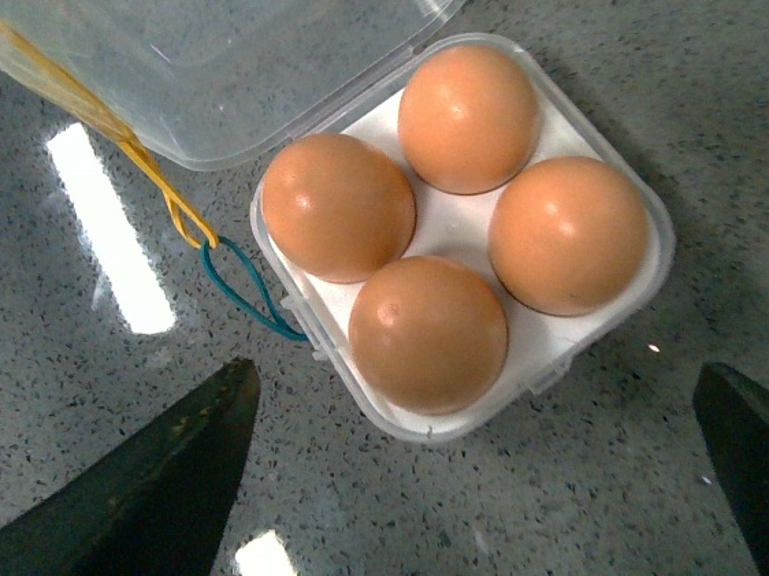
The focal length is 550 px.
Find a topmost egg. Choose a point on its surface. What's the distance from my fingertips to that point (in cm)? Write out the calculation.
Where the fingertips would meet: at (464, 376), depth: about 10.0 cm
Topmost egg: at (468, 118), depth: about 14.4 cm
Forward = object depth - fingertip depth = 14.4 - 10.0 = 4.4 cm
Right of the fingertips: about 0.4 cm
Down from the fingertips: about -5.8 cm
Distance = sqrt(forward^2 + right^2 + down^2) = sqrt(4.4^2 + 0.4^2 + (-5.8)^2) = 7.3 cm
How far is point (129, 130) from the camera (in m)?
0.123
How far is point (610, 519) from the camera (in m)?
0.166
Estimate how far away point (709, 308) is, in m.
0.173
